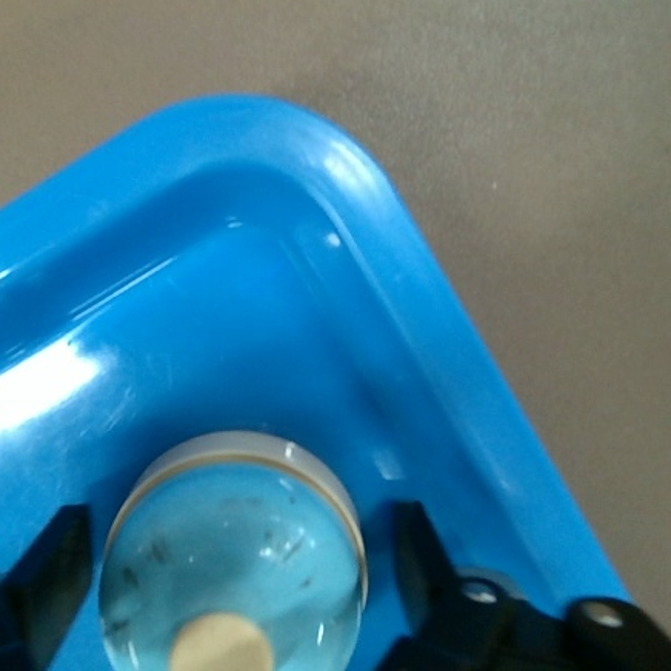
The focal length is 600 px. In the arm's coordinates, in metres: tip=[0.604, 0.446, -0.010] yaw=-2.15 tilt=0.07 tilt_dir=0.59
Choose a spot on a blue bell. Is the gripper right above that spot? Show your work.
Blue bell: pixel (236, 550)
Going straight down, the gripper lands at: (241, 520)
Gap right in the picture ≈ 0.005 m
Gap up in the picture ≈ 0.015 m (measured parallel to the ground, though from here the point appears below the landing spot)
Picture right, in the arm's axes = (cos(yaw), sin(yaw)) = (cos(-2.15), sin(-2.15)) = (-0.547, -0.837)
Picture up, in the arm's axes = (-sin(yaw), cos(yaw)) = (0.837, -0.547)
Move = gap right × picture right + gap up × picture up = 0.005 × (-0.547, -0.837) + 0.015 × (0.837, -0.547) = (0.010, -0.012) m
New position = tip + move = (0.604, 0.446) + (0.010, -0.012) = (0.614, 0.434) m
Distance to move = √(0.010² + (-0.012)²) = 0.016 m
Lined up (within 0.02 m)? 0.016 < 0.02, so yes
